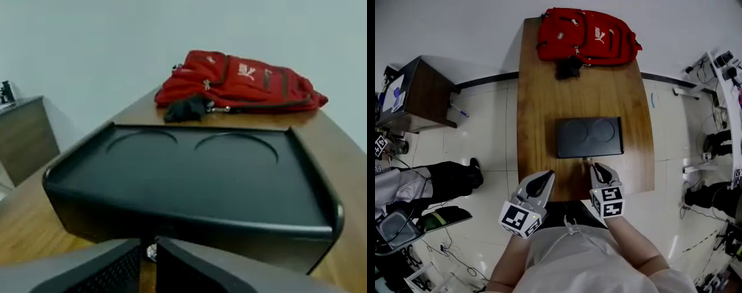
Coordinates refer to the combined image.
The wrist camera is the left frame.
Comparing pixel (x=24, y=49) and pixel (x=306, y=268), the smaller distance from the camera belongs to pixel (x=306, y=268).
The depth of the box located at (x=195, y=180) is 157 mm.
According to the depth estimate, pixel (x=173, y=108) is 473 mm from the camera.
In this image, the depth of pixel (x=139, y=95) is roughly 975 mm.
